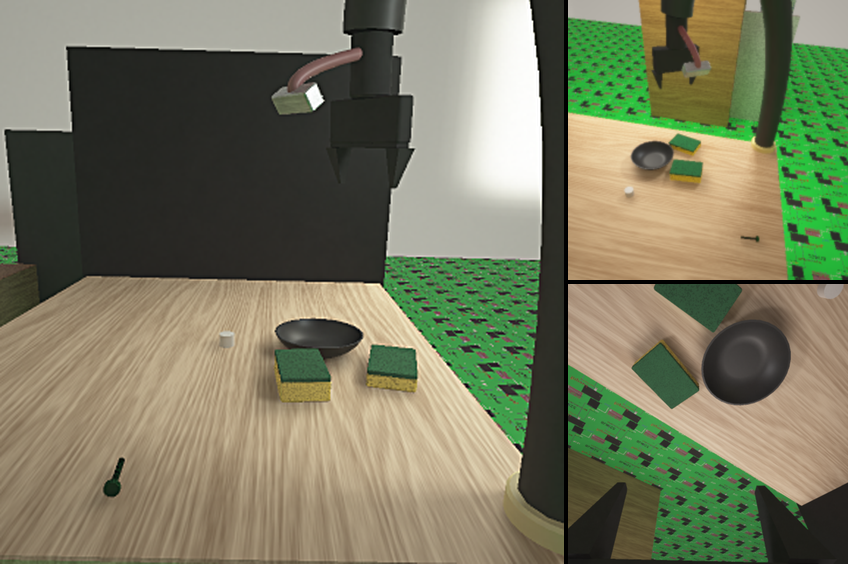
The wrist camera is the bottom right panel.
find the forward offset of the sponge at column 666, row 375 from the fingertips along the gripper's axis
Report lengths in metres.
0.235 metres
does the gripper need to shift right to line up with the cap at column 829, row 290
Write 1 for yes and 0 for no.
1
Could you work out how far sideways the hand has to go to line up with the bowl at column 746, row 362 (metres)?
0.088 metres to the right
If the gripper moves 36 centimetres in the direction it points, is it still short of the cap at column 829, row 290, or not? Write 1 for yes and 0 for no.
0
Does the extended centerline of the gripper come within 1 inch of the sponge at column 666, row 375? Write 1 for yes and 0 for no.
0
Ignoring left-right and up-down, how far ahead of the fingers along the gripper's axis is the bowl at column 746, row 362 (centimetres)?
25.7 centimetres
